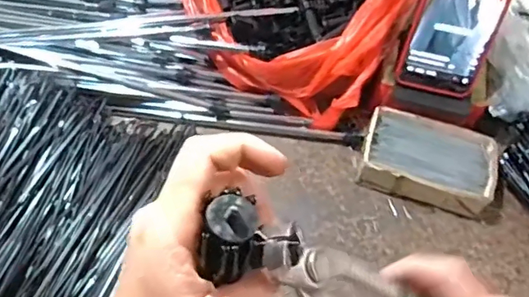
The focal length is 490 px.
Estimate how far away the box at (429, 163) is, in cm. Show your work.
Endpoints: (364, 143), (498, 183)
Real size ≈ 14.8 cm
Size in the image = √((498 − 364)² + (183 − 143)²) = 140 px
Depth = focal length × real size ÷ size in the image = 490 × 14.8 ÷ 140 = 51.8 cm
